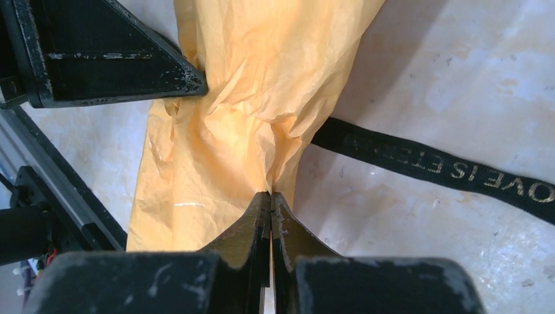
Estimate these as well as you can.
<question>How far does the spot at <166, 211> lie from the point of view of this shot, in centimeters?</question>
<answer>Somewhere near 19.0 centimeters.</answer>
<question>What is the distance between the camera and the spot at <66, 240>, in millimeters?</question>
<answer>Roughly 326 millimeters.</answer>
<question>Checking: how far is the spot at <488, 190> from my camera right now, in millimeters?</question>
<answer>It's 147 millimeters away.</answer>
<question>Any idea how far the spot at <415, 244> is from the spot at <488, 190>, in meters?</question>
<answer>Looks like 0.049 meters.</answer>
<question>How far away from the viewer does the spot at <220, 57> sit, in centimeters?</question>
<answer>Its depth is about 16.1 centimeters.</answer>
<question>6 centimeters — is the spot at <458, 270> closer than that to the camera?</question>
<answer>yes</answer>
